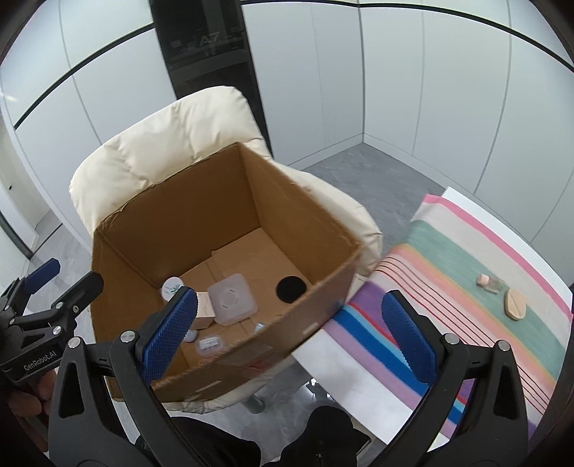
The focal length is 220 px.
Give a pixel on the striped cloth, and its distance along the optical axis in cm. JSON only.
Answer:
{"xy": [448, 258], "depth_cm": 33.7}

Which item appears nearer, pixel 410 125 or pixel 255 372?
pixel 255 372

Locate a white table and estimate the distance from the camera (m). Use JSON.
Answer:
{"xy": [344, 362], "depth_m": 0.264}

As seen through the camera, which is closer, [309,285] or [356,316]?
[356,316]

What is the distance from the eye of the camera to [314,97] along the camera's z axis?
1.070 metres

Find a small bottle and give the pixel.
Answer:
[490, 282]

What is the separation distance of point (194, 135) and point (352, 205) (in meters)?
0.402

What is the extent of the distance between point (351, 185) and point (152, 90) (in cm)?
110.7

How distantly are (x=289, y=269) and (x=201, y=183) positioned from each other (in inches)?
9.04

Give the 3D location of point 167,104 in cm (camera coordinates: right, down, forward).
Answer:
(-49.3, -49.7, 70.5)

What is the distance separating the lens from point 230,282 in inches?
14.92

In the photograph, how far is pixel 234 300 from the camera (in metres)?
0.358

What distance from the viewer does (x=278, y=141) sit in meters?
1.136

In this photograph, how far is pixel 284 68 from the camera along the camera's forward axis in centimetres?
87.4

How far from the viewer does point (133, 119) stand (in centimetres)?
65.3

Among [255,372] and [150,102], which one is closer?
[255,372]

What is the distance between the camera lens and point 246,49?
72.7 centimetres

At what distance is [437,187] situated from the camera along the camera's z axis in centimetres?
109.3

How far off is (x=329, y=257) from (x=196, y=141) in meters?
0.427

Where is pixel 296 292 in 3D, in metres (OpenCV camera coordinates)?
(0.015, 0.119, 0.384)
